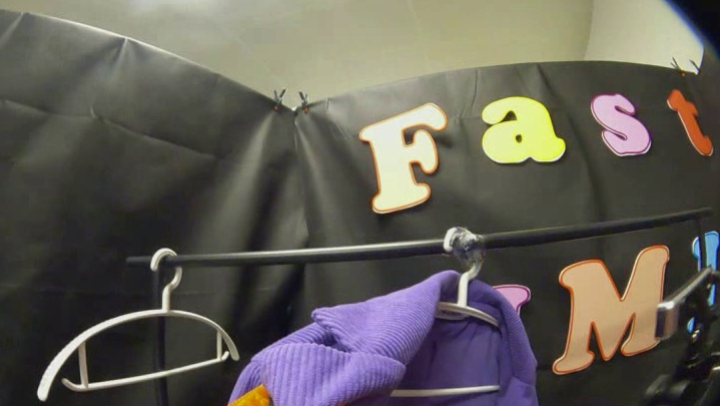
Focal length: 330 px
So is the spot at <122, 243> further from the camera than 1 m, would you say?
no
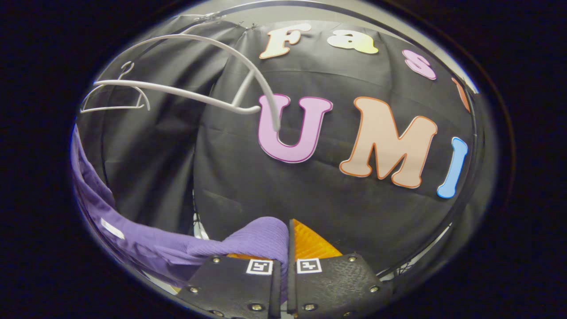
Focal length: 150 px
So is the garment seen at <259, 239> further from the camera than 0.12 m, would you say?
no
